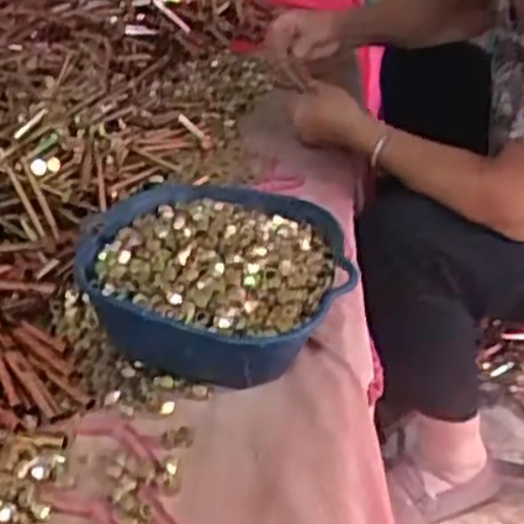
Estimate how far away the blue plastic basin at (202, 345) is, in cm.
74.2
